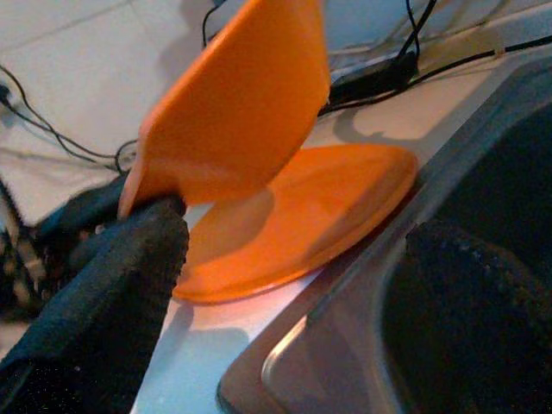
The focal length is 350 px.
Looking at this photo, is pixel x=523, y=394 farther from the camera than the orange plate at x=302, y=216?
No.
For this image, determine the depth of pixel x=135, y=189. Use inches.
5.6 inches.
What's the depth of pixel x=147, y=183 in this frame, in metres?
0.143 metres.
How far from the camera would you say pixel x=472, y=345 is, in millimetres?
73 millimetres.
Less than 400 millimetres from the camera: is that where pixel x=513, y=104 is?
Yes.
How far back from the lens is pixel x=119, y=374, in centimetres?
6.5 centimetres.
